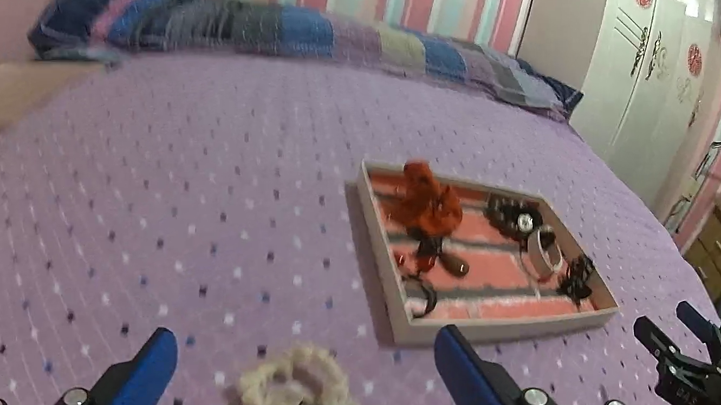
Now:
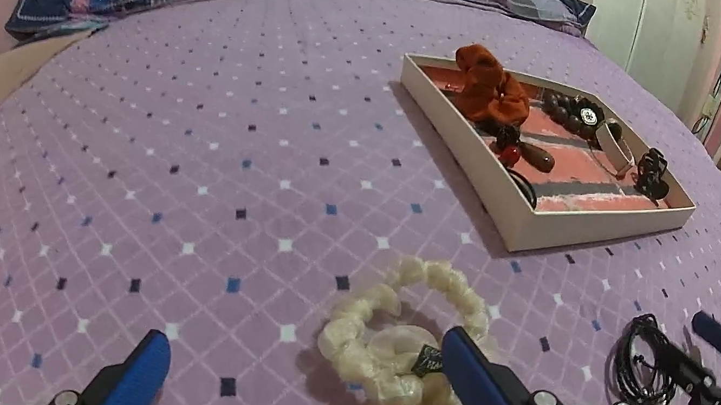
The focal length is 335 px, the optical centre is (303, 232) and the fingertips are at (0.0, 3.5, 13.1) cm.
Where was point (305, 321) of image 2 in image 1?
[232, 371]
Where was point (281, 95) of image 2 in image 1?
[252, 185]
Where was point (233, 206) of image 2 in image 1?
[198, 283]
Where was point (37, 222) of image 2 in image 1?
[50, 261]
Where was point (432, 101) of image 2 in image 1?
[369, 212]
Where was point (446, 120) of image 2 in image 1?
[374, 233]
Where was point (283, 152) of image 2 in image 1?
[242, 243]
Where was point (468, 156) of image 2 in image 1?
[383, 266]
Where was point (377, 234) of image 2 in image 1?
[294, 320]
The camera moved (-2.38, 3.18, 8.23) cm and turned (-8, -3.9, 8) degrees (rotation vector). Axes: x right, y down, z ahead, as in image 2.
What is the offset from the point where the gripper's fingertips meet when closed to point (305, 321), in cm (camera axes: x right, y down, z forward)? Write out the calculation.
In image 1: (232, 371)
Lens distortion: too large to triangulate
Estimated depth ≈ 15.0 cm
Right of the camera = (x − centre x) × depth ÷ focal length = (305 − 303) × 15.0 ÷ 335 = 0.1 cm
Down from the camera = (y − centre y) × depth ÷ focal length = (321 − 232) × 15.0 ÷ 335 = 4.0 cm
Offset = (right, down, depth) − fingertips = (0.1, 4.0, 15.0) − (0.0, 3.5, 13.1) = (0.1, 0.5, 1.9) cm
Between the fingers? no
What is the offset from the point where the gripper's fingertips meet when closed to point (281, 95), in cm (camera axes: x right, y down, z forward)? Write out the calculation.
In image 1: (252, 185)
Lens distortion: too large to triangulate
Estimated depth ≈ 30.6 cm
Right of the camera ≈ -2.2 cm
Down from the camera ≈ -13.4 cm
Offset = (right, down, depth) − fingertips = (-2.2, -13.4, 30.6) − (0.0, 3.5, 13.1) = (-2.2, -16.9, 17.5) cm
Between the fingers? no
